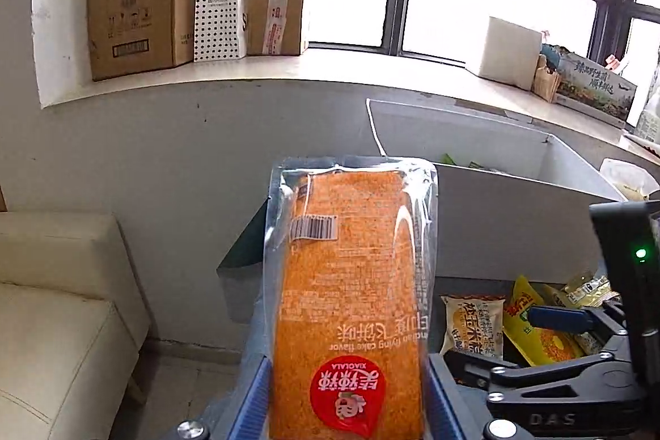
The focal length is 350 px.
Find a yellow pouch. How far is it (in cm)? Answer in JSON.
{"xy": [540, 345], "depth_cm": 26.4}
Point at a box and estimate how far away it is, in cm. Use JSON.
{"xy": [156, 0], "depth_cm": 46.2}
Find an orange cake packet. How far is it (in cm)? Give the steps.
Position in the image: (351, 322)
Opposite edges: (278, 301), (427, 310)
Size in pixels = √((427 - 278)² + (310 - 301)²) = 149 px
Physical size ≈ 5.7 cm
Depth = focal length · physical size / size in pixels = 350 · 5.7 / 149 = 13.4 cm
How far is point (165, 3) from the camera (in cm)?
47.2
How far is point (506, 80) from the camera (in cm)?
75.4
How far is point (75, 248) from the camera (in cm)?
53.2
